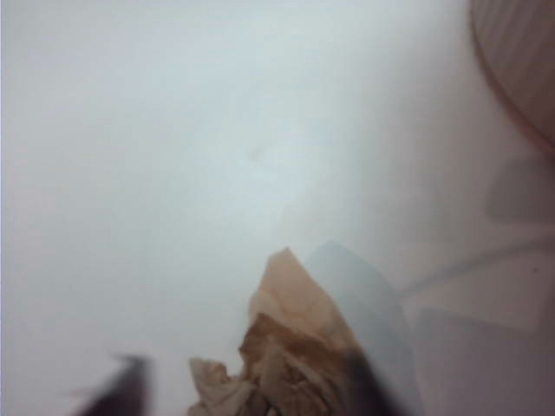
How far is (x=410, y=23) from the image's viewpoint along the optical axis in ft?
0.612

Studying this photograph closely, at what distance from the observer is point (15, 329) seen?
5.78 inches

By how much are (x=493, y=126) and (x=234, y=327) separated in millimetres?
132

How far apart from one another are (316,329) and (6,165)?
0.154 meters

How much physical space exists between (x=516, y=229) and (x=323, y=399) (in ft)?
0.316

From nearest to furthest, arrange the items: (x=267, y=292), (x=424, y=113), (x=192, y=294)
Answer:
1. (x=267, y=292)
2. (x=192, y=294)
3. (x=424, y=113)

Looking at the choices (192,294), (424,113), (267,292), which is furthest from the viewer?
(424,113)

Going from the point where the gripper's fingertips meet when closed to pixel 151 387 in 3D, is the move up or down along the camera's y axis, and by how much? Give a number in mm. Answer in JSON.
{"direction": "down", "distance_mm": 24}

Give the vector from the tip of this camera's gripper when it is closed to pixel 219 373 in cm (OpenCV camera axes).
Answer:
(-1.3, 1.7, 3.8)

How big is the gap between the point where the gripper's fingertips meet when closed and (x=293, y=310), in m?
0.027

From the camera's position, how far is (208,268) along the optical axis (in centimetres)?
15.0

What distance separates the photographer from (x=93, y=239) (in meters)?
0.158

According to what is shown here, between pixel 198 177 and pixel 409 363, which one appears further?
pixel 198 177

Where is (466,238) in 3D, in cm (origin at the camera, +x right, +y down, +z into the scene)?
(6.8, 1.1, 14.7)

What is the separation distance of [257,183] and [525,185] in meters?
0.105

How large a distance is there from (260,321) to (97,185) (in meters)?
0.096

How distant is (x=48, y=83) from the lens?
18.9 cm

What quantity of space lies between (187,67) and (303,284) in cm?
12.2

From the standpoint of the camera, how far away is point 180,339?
0.141 m

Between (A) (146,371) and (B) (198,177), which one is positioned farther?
(B) (198,177)

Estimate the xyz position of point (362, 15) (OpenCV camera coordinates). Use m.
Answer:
(0.038, -0.093, 0.191)

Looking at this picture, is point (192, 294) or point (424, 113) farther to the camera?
point (424, 113)

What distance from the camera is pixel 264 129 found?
6.74 inches

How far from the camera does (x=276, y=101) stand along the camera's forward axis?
0.577 feet

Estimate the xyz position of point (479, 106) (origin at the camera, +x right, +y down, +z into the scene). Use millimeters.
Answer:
(82, -44, 168)

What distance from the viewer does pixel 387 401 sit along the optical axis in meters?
0.077

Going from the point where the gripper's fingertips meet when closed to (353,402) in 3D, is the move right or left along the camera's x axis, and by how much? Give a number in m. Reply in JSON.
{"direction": "right", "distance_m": 0.029}
